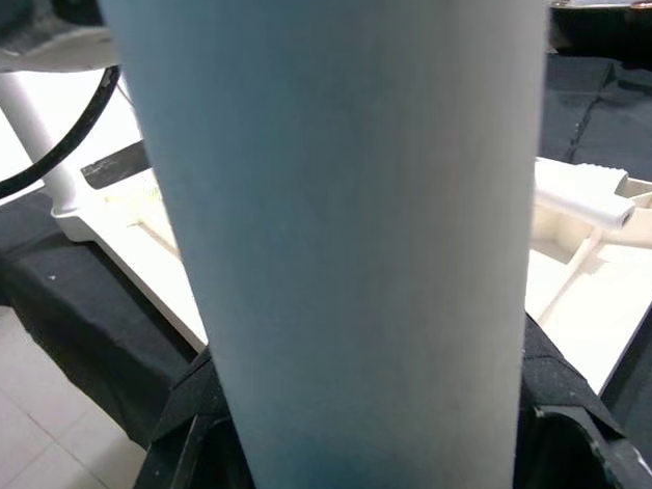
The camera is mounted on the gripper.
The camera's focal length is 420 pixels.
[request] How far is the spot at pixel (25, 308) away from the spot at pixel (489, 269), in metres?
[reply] Best guess: 0.463 metres.
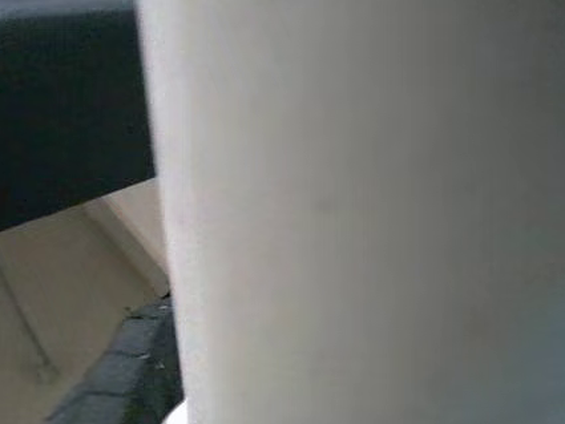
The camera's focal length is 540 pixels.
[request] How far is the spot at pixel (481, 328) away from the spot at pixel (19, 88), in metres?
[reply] Best guess: 0.241 metres.
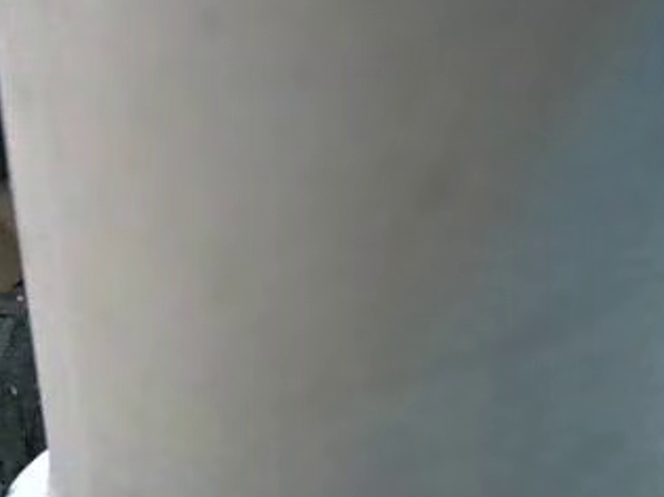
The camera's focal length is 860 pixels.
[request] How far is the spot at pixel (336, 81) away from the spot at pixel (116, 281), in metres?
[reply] Best guess: 0.019 metres.
